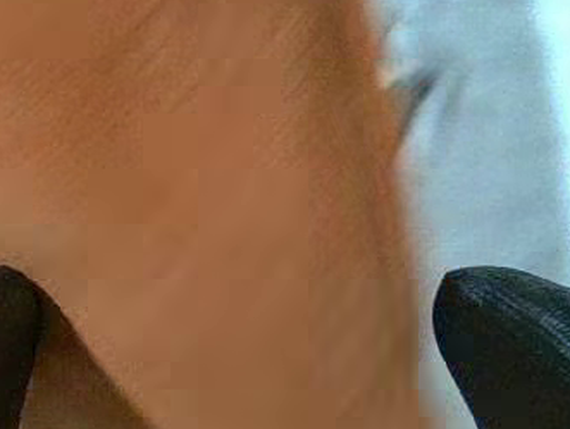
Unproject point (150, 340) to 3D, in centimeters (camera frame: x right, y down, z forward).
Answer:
(-2.0, 1.8, 9.9)

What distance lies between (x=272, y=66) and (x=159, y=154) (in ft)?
0.063

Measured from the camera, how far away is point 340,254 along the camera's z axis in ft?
0.326

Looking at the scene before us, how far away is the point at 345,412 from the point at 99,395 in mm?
37

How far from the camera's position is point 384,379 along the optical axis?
0.337 feet

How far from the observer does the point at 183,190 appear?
0.314ft

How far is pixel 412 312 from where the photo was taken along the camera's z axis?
106mm

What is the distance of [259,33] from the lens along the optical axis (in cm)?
8.9

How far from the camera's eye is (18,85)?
0.088m

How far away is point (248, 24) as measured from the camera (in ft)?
0.292

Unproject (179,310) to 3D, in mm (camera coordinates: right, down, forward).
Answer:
(-15, 14, 99)

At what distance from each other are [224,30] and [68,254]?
37 mm

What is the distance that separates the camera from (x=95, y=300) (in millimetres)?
96

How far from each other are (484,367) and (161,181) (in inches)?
1.93

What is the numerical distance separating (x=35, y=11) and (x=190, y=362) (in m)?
0.053

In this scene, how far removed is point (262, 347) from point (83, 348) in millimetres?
26

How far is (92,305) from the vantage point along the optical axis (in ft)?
0.316

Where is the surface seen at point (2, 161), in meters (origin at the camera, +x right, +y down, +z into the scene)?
(-0.037, -0.007, 0.089)
